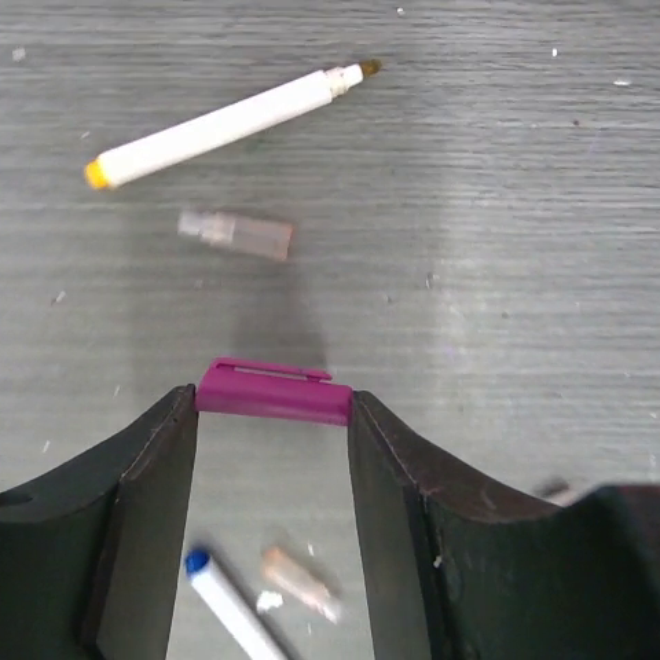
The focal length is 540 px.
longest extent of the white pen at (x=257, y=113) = 9 cm.
